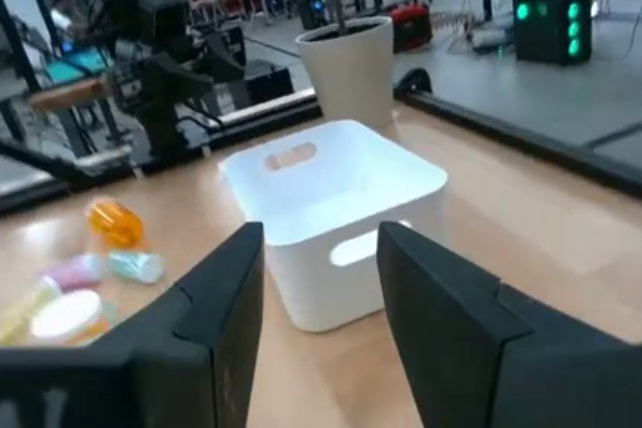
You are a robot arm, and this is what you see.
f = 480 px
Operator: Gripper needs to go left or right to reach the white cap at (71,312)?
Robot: left
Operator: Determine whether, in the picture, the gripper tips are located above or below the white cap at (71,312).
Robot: above
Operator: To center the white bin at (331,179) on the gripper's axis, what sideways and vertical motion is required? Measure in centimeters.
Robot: 3.8 cm right and 13.9 cm down
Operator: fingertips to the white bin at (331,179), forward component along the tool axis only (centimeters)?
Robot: 37.1 cm
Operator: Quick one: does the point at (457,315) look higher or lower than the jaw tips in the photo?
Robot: lower
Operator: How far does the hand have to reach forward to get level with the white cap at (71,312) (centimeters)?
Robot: 16.9 cm
